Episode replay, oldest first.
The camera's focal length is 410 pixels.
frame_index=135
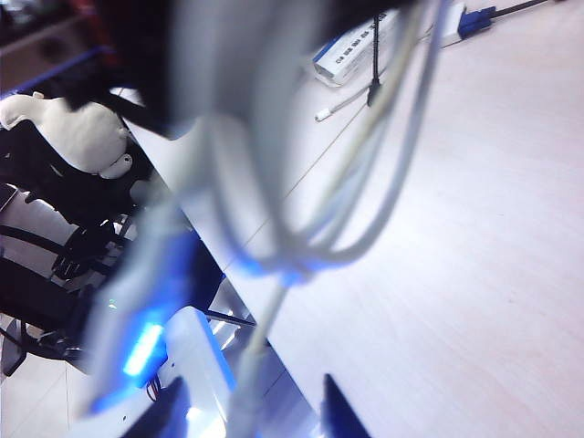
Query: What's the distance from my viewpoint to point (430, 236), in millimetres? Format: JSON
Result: {"answer_mm": 397}
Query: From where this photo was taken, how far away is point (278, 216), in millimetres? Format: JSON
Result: {"answer_mm": 566}
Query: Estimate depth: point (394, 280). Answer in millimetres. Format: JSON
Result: {"answer_mm": 396}
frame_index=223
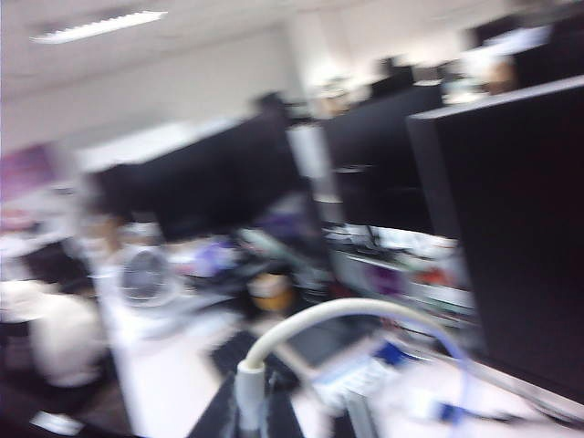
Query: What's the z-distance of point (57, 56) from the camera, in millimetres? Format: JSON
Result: {"answer_mm": 4136}
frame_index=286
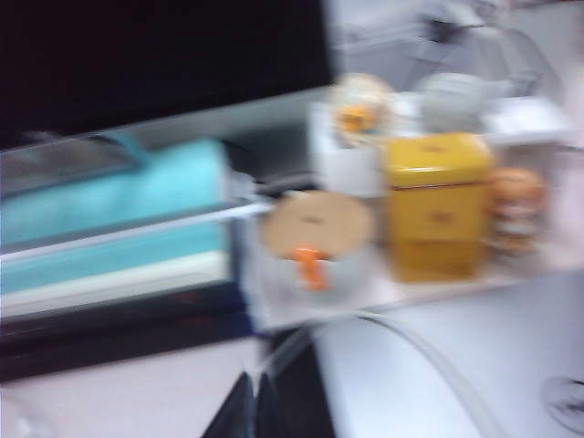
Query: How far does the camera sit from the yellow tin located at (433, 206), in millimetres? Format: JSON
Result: {"answer_mm": 357}
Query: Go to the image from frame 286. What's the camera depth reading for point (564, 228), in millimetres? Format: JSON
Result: {"answer_mm": 442}
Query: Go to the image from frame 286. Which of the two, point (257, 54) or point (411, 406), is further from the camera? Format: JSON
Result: {"answer": "point (257, 54)"}
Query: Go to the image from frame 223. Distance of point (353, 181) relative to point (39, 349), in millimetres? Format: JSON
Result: {"answer_mm": 1639}
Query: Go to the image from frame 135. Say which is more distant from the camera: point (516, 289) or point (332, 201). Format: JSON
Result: {"answer": "point (332, 201)"}
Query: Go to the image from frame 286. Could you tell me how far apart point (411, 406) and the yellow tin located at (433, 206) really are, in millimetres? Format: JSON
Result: {"answer_mm": 161}
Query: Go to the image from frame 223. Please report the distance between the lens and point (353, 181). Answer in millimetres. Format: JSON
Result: {"answer_mm": 1065}
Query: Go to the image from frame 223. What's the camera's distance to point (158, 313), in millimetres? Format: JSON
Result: {"answer_mm": 1427}
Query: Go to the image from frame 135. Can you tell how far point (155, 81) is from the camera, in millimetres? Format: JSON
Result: {"answer_mm": 120}
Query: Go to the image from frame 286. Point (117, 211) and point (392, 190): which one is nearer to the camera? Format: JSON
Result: {"answer": "point (392, 190)"}
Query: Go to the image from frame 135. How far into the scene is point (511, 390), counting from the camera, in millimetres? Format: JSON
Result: {"answer_mm": 289}
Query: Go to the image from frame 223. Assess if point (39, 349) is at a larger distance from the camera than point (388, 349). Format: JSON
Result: {"answer": true}
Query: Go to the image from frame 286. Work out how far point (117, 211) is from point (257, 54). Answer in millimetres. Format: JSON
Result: {"answer_mm": 210}
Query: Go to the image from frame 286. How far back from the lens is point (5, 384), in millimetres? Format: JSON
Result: {"answer_mm": 395}
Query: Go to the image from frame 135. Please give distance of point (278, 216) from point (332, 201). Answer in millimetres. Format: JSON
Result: {"answer_mm": 89}
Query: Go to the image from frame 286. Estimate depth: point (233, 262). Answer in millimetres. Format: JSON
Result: {"answer_mm": 397}
